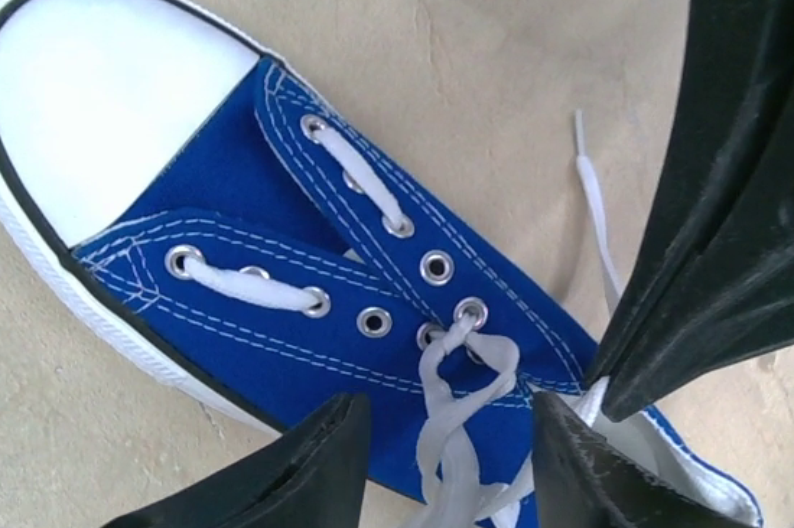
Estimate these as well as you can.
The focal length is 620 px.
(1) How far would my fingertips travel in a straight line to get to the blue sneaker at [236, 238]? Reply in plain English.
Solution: Straight-line range from the fingertips to the blue sneaker: 2.8 inches.
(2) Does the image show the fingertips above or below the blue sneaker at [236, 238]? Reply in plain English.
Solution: The fingertips appear below the blue sneaker at [236, 238] in the image.
